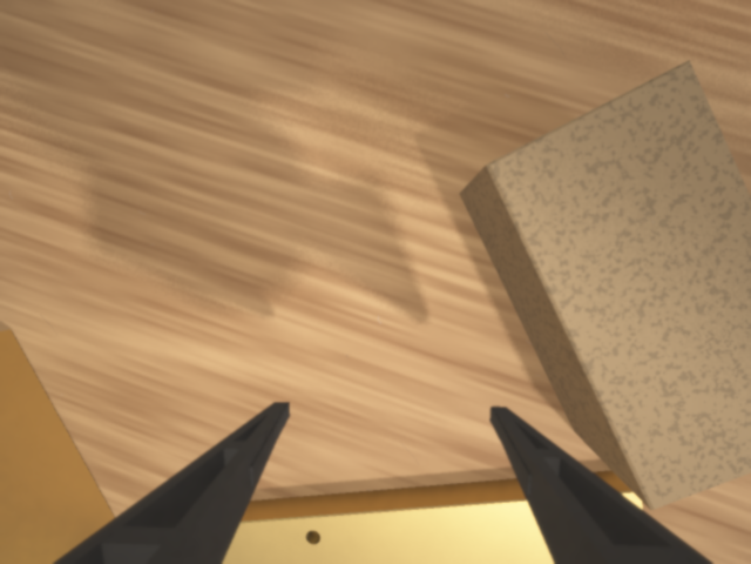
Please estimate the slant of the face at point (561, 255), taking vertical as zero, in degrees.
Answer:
90
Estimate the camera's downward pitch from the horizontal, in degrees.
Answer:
84
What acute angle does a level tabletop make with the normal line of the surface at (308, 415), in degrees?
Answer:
90
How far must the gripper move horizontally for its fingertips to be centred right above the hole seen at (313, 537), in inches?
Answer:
3.3
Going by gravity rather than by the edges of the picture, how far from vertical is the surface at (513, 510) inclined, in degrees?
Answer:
90
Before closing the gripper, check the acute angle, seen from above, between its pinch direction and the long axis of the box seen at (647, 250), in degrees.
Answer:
63
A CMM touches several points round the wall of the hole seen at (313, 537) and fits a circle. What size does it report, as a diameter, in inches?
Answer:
0.3
